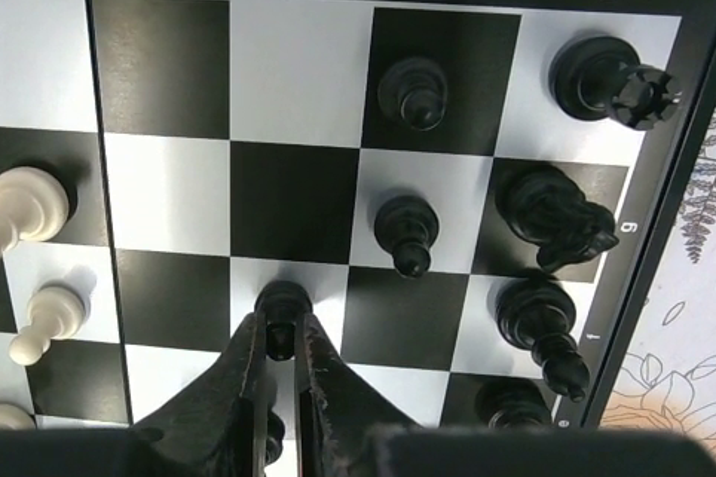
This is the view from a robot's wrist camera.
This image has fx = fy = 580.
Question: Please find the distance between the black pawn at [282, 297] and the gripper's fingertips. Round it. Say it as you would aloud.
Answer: one centimetre

